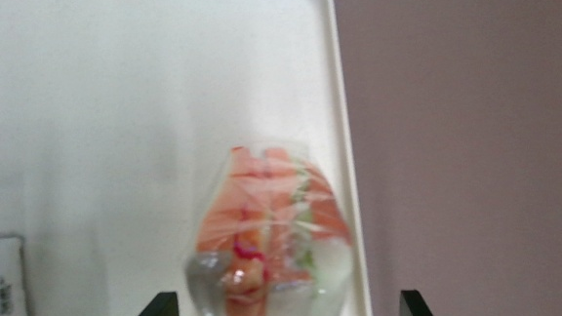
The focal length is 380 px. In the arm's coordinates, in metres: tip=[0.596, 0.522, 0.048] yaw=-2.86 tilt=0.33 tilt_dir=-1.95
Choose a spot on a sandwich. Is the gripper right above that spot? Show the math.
Sandwich: pixel (268, 272)
Going straight down, the gripper lands at: (292, 294)
Error right in the picture ~ -0.011 m
Error up in the picture ~ 0.013 m
Picture right, in the arm's axes = (cos(yaw), sin(yaw)) = (cos(-2.86), sin(-2.86)) = (-0.961, -0.278)
Picture up, in the arm's axes = (-sin(yaw), cos(yaw)) = (0.278, -0.961)
Move = error right * picture right + error up * picture up = -0.011 * (-0.961, -0.278) + 0.013 * (0.278, -0.961) = (0.014, -0.009) m
Target = tip + move = (0.596, 0.522) + (0.014, -0.009) = (0.610, 0.513) m
Length of the move = sqrt(0.014**2 + (-0.009)**2) = 0.017 m
Lined up (within 0.02 m)? 0.017 < 0.02, so yes
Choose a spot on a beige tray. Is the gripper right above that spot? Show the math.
Beige tray: pixel (117, 77)
Going straight down, the gripper lands at: (292, 294)
Error right in the picture ~ -0.086 m
Error up in the picture ~ 0.108 m
Picture right, in the arm's axes = (cos(yaw), sin(yaw)) = (cos(-2.86), sin(-2.86)) = (-0.961, -0.278)
Picture up, in the arm's axes = (-sin(yaw), cos(yaw)) = (0.278, -0.961)
Move = error right * picture right + error up * picture up = -0.086 * (-0.961, -0.278) + 0.108 * (0.278, -0.961) = (0.113, -0.080) m
Target = tip + move = (0.596, 0.522) + (0.113, -0.080) = (0.709, 0.442) m
Length of the move = sqrt(0.113**2 + (-0.080)**2) = 0.138 m
Lined up (within 0.02 m)? 0.138 >= 0.02, so no
